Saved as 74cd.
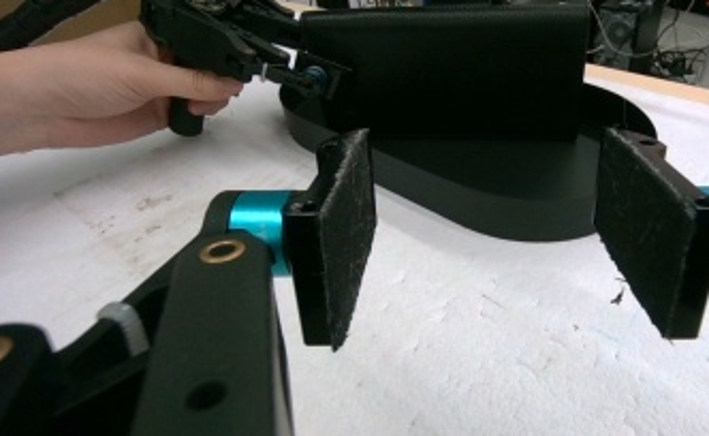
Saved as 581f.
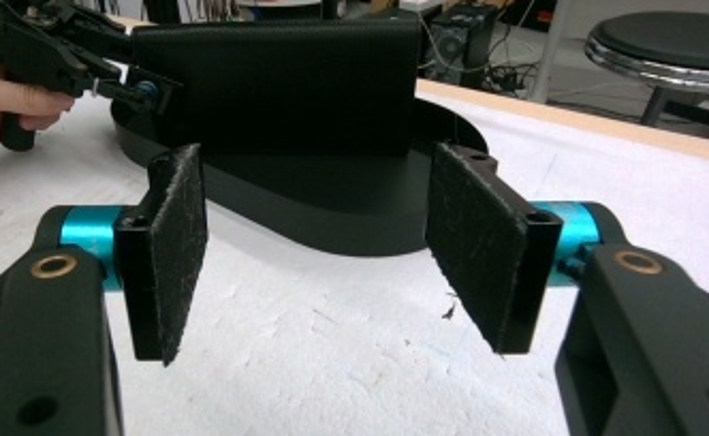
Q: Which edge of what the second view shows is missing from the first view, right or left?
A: Right.
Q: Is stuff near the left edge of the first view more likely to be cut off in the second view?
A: Yes.
